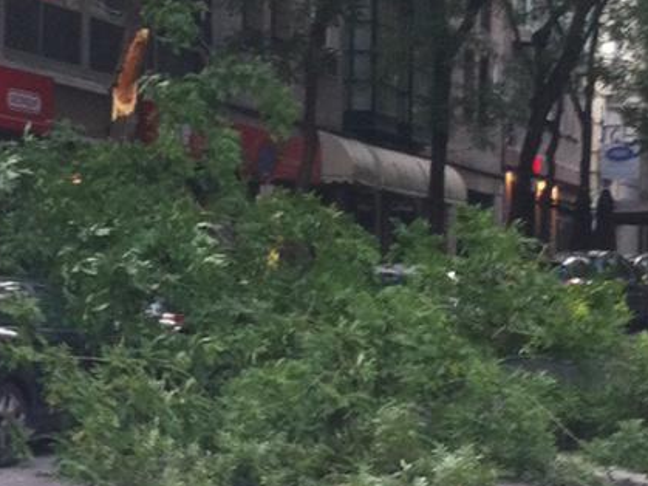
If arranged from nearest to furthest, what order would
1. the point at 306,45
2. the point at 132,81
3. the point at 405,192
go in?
1. the point at 132,81
2. the point at 306,45
3. the point at 405,192

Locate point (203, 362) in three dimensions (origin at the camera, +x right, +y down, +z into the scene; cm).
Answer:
(-81, 80, 1221)

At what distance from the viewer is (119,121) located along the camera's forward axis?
58.1 ft

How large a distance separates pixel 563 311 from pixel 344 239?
172 centimetres

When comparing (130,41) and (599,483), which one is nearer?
(599,483)

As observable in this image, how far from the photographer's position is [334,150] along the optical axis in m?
35.7

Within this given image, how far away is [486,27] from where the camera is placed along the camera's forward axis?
4591cm

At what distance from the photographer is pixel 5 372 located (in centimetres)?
1316

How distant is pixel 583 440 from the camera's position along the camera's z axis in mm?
13474

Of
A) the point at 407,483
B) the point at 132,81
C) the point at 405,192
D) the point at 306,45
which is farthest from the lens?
the point at 405,192

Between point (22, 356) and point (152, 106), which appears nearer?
point (22, 356)

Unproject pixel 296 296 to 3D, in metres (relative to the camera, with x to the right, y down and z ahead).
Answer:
(-0.20, 0.38, 13.08)

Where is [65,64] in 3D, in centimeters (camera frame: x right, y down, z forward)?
(-386, -267, 2720)

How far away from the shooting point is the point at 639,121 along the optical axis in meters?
44.8

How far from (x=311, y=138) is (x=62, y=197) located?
14278 millimetres

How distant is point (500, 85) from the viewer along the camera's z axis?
34.2 metres

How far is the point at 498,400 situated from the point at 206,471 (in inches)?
83.1

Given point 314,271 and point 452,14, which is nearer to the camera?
point 314,271

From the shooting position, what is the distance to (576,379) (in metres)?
13.7

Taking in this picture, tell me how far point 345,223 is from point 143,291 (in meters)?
2.18

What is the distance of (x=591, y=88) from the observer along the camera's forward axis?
4250 cm

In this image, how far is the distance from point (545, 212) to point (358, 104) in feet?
21.6

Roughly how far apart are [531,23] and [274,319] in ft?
89.7
